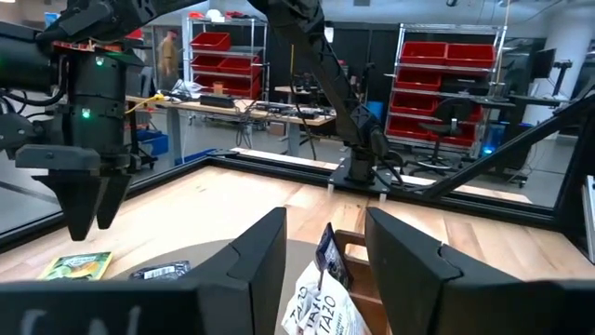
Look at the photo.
The point at (383,140) lies at roughly 0.59 m from the camera.
The point at (259,22) lies at roughly 4.63 m from the camera.
The point at (327,280) lies at roughly 0.25 m from the camera.
The point at (107,93) lies at roughly 0.32 m from the camera.
